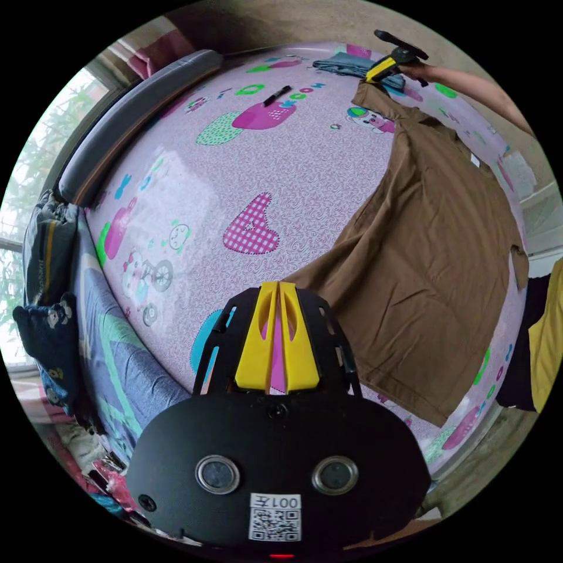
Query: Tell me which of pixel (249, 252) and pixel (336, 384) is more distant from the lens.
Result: Pixel (249, 252)
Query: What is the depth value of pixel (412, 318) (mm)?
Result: 189 millimeters
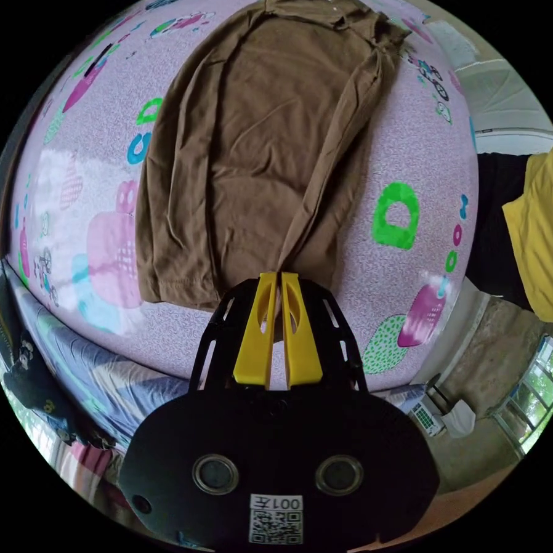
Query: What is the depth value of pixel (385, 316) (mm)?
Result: 238 millimeters
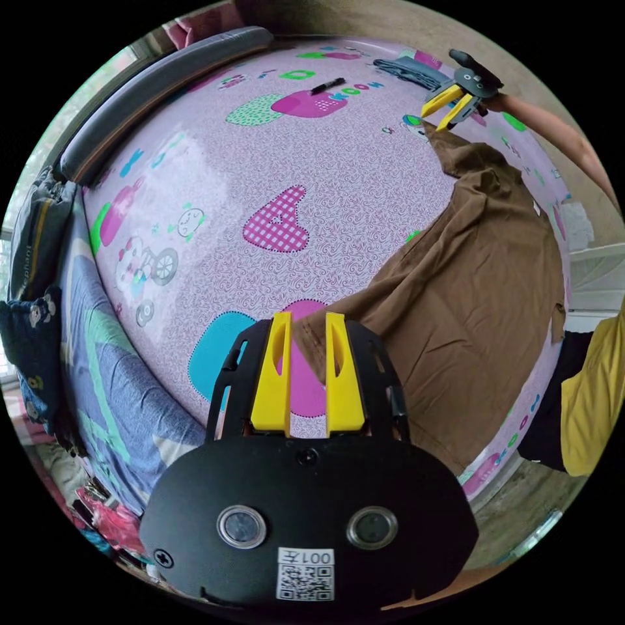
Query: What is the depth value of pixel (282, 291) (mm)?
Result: 211 millimeters
